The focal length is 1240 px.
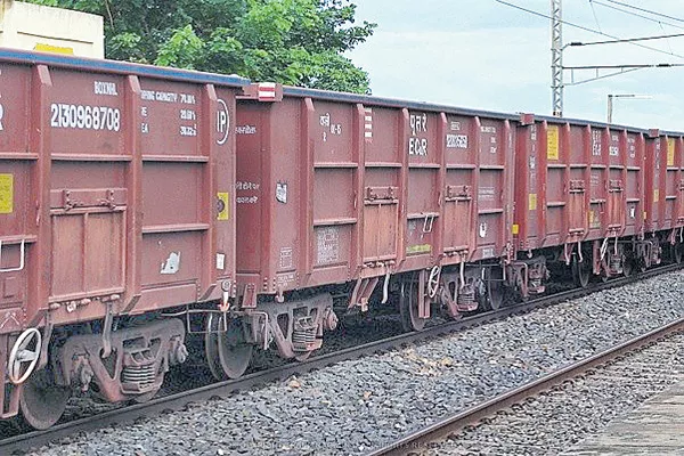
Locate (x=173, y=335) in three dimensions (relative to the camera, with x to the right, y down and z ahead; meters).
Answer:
(-1.50, 0.96, 11.03)

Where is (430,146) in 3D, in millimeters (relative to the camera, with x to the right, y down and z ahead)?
(1102, -1017, 15406)

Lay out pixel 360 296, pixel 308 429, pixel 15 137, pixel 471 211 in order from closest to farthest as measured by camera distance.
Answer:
pixel 15 137, pixel 308 429, pixel 360 296, pixel 471 211

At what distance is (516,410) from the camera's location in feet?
35.8

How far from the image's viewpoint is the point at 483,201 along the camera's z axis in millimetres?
17188

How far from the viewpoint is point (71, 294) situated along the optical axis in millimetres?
9094

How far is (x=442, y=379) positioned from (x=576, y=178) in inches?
370

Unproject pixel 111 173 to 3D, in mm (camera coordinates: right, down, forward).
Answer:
(-1782, -418, 9531)

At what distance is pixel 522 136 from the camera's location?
62.1 feet

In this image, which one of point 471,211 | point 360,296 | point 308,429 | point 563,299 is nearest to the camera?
point 308,429

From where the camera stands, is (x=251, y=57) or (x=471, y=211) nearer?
(x=471, y=211)

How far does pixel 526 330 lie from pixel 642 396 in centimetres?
472

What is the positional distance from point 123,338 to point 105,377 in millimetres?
448

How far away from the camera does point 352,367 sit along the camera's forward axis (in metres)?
12.9

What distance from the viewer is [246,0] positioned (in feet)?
72.4

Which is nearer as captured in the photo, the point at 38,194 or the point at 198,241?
the point at 38,194

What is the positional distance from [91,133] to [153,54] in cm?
1268

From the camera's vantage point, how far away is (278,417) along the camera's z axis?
34.5ft

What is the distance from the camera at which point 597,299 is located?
793 inches

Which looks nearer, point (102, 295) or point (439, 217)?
point (102, 295)

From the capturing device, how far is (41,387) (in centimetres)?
967

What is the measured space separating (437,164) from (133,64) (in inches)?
255

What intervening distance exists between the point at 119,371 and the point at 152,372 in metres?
0.42
